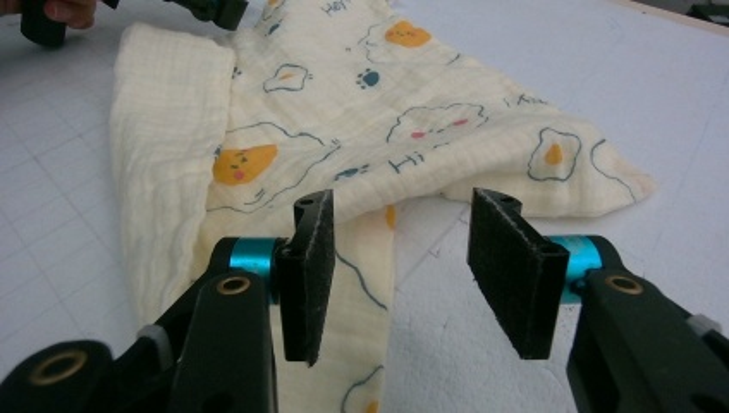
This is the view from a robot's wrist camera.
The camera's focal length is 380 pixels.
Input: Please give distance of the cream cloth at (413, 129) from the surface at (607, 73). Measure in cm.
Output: 15.3 cm.
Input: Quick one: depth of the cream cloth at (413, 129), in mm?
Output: 211 mm.
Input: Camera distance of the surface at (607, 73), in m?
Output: 0.254 m.
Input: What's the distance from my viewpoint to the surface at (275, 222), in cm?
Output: 16.4 cm.
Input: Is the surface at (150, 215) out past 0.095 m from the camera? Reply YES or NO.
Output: YES.
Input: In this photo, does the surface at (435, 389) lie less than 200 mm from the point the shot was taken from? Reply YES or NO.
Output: YES.
